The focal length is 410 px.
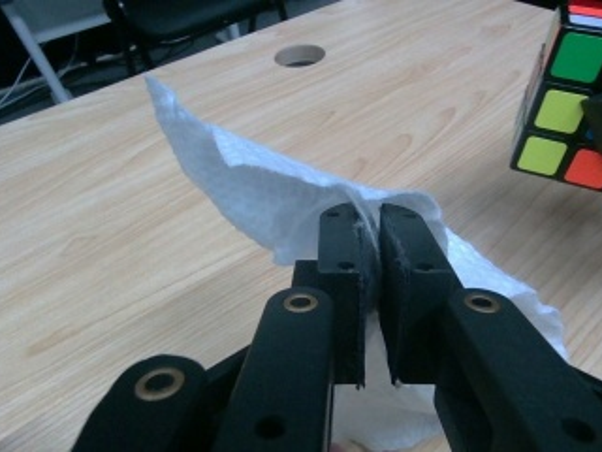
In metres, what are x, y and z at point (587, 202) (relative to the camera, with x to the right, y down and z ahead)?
(0.167, -0.014, 0.224)

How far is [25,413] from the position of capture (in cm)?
18.4

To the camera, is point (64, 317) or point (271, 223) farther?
point (64, 317)

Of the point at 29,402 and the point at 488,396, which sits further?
the point at 29,402

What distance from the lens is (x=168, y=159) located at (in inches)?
11.86

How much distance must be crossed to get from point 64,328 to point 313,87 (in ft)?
0.830

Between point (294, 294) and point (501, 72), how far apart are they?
342 mm

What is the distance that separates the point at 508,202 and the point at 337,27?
29.3 cm

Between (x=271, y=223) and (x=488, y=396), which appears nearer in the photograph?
(x=488, y=396)

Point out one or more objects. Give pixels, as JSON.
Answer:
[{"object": "white tissue", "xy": [241, 193]}]

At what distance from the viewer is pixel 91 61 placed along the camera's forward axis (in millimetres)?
1808

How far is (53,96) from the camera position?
5.408 ft

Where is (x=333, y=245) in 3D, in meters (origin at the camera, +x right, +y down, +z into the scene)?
(0.007, 0.004, 0.083)

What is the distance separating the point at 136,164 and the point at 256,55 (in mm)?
178

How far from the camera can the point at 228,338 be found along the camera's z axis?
19.5cm

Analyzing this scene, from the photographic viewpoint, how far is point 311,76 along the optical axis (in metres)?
0.362

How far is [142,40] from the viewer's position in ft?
3.211

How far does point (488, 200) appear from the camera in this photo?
0.234 metres
